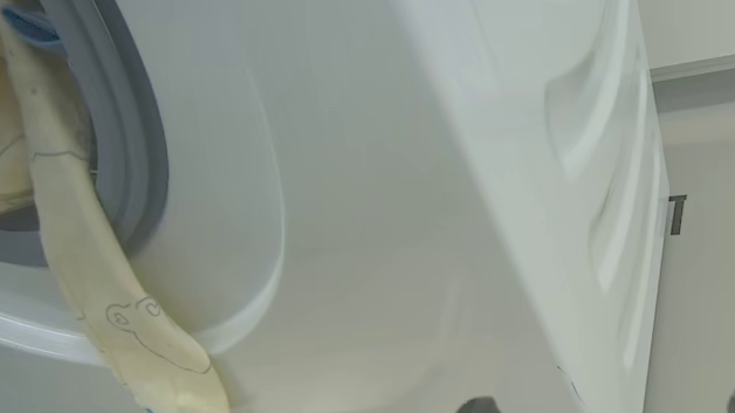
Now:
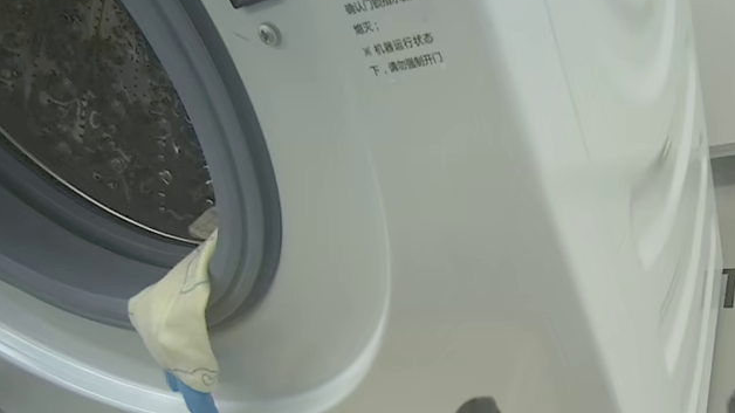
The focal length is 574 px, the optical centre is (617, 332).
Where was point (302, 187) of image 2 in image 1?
[177, 89]
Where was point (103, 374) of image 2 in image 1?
[5, 319]
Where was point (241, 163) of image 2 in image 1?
[106, 63]
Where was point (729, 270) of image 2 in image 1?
[676, 197]
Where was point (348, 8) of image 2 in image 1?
out of view
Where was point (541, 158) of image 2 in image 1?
[425, 37]
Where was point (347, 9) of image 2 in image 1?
out of view
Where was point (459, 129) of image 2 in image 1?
[329, 3]
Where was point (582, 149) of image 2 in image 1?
[481, 35]
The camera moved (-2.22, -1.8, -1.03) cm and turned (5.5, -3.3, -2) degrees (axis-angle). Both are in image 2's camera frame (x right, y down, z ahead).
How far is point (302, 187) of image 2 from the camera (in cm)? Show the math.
Same point in image 1: (177, 89)
Lens distortion: too large to triangulate
Depth ≈ 27.1 cm
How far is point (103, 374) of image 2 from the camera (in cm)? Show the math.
Same point in image 1: (5, 319)
Lens distortion: too large to triangulate
Depth ≈ 42.6 cm
